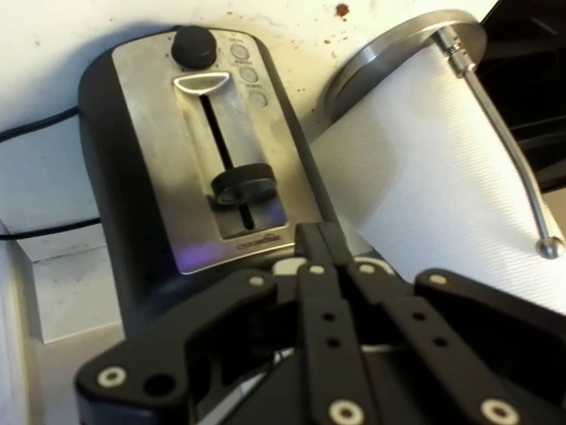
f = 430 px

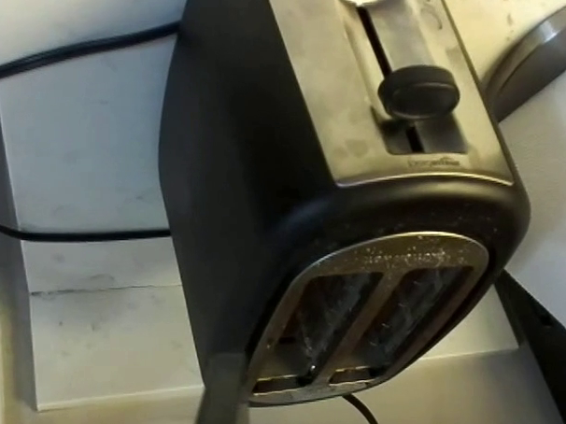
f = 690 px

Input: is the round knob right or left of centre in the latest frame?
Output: Right.
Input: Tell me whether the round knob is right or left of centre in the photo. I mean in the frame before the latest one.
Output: Left.
